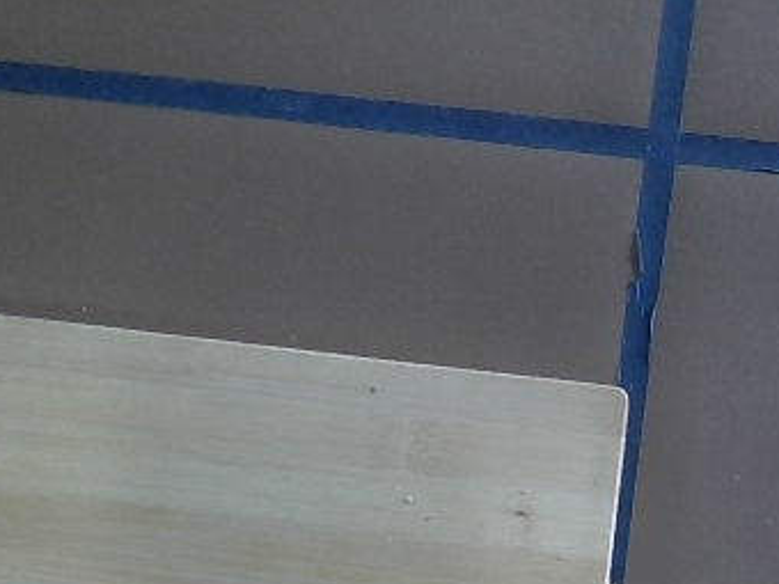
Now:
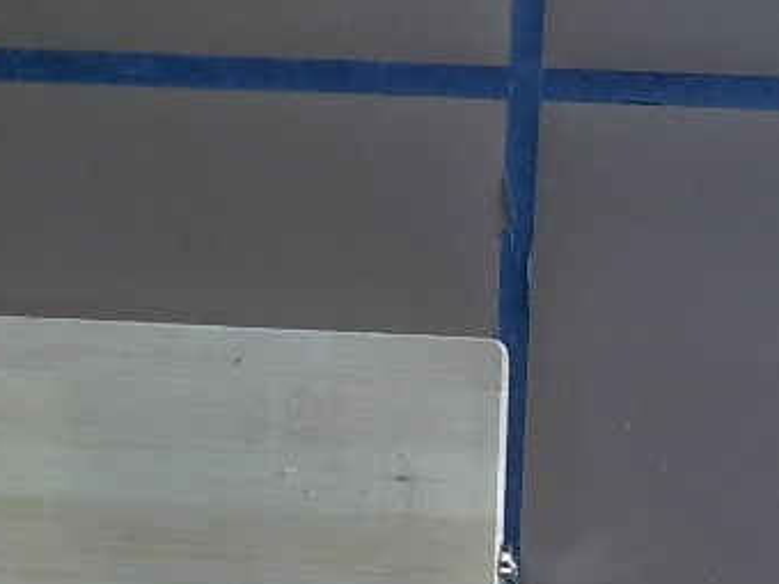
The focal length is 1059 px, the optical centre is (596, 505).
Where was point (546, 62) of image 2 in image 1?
[683, 127]
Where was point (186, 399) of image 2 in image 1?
[319, 423]
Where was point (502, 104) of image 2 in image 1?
[639, 163]
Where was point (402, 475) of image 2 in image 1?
[520, 510]
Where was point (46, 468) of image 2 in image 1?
[180, 480]
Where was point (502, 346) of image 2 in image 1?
[625, 395]
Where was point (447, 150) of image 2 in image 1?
[583, 203]
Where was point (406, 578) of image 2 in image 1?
out of view
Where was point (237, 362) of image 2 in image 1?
[370, 392]
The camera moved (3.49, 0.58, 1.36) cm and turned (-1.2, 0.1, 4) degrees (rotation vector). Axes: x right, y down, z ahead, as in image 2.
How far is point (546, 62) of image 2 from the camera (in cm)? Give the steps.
Same point in image 1: (683, 127)
Lens distortion: small
With the camera's turn undone = (683, 127) rotated by (1.2, -0.1, -4) degrees = (654, 97)
Parallax in x = 654 - 546 = 108 px
Pixels from centre = 654 - 596 = 58 px
Depth = (focal length * move right - pixels from centre * move ahead) / parallax = (1059 * 3.49 - 58 * 1.36) / 108 = (3695.91 - 78.88) / 108 = 3617.03 / 108 = 33.5 cm
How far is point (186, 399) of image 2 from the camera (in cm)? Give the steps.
Same point in image 1: (319, 423)
Lens distortion: small
With the camera's turn undone = (319, 423) rotated by (1.2, -0.1, -4) degrees = (311, 420)
Parallax in x = 311 - 186 = 125 px
Pixels from centre = 311 - 596 = -285 px
Depth = (focal length * move right - pixels from centre * move ahead) / parallax = (1059 * 3.49 - (-285) * 1.36) / 125 = (3695.91 - (-387.6)) / 125 = 4083.51 / 125 = 32.7 cm
